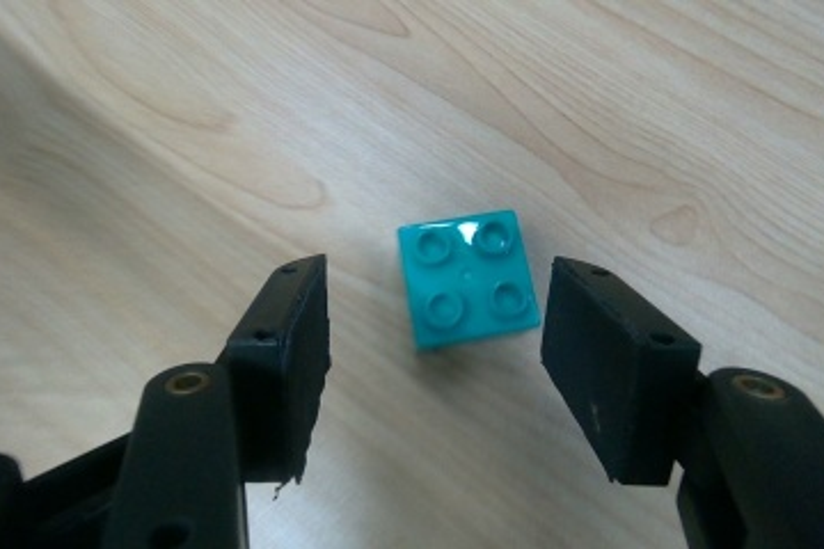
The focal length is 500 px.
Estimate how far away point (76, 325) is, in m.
0.15
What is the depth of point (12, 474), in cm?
5.6
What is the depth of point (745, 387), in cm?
6.7
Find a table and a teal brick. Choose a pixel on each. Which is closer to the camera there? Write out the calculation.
Table: pixel (131, 138), depth: about 16.1 cm
Teal brick: pixel (468, 277), depth: about 13.4 cm
Depths: 13.4 < 16.1
Closer to the camera: teal brick
